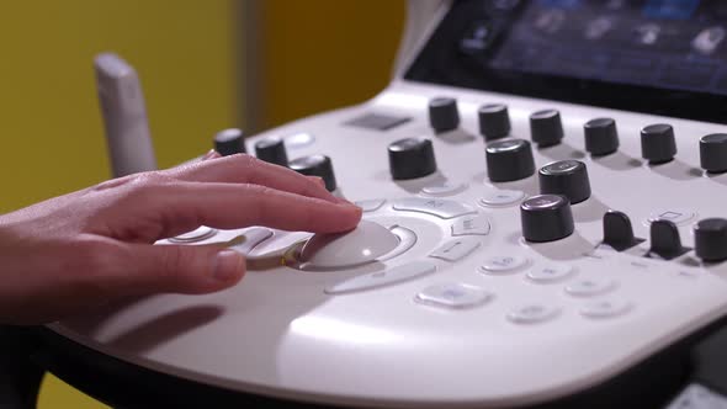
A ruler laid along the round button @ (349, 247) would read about 2 in.
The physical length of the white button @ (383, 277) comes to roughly 2 in.
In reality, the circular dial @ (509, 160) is 1 in wide.
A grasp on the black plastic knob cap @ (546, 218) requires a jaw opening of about 1 in.
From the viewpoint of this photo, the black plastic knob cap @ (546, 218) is 29 in away.
